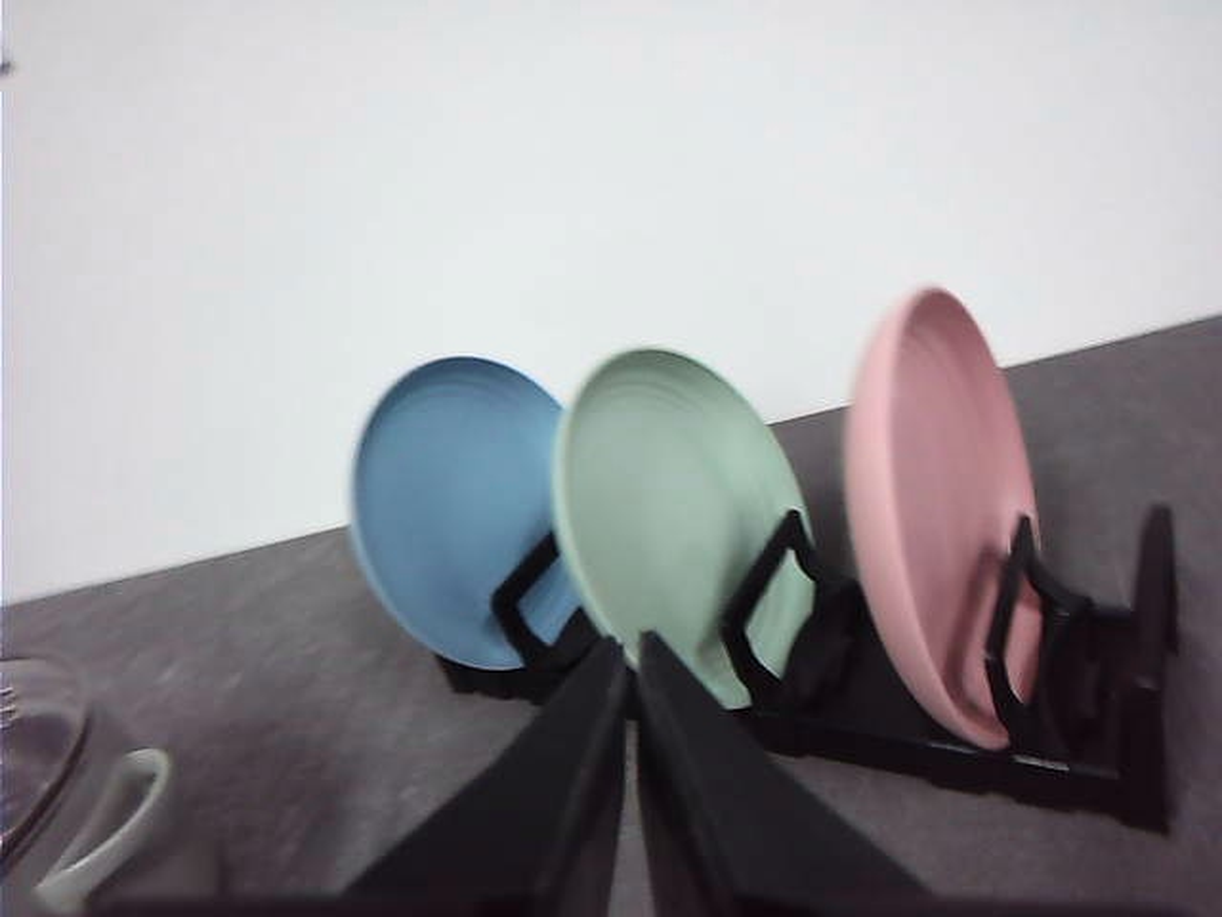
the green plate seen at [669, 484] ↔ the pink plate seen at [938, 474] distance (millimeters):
147
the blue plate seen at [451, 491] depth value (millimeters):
553
